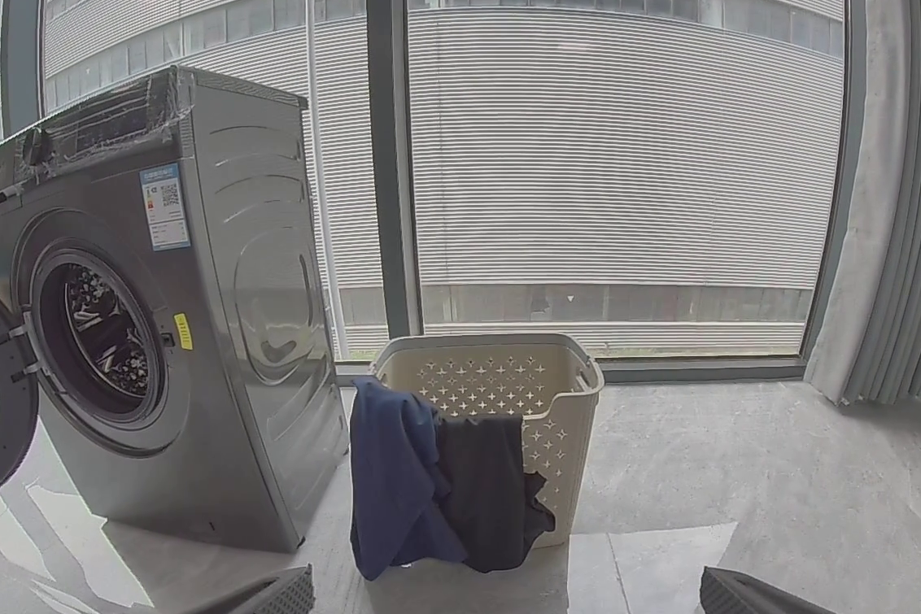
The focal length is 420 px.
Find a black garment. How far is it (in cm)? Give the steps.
Pixel: (491, 505)
Opposite edges: (438, 504), (541, 477)
Apparent span = √((541 - 438)² + (504 - 477)²) = 106 px
True span ≈ 16.5 cm
Distance from the camera = focal length × true span / apparent span = 420 × 16.5 / 106 = 65.4 cm
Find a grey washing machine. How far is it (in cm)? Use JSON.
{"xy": [145, 224], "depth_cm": 45.3}
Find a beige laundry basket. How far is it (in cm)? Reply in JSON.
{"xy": [546, 380], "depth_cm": 86.6}
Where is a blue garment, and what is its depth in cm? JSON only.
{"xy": [399, 527], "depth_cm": 61.4}
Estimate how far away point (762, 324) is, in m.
1.39
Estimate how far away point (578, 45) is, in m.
1.01
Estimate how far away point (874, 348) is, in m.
1.06
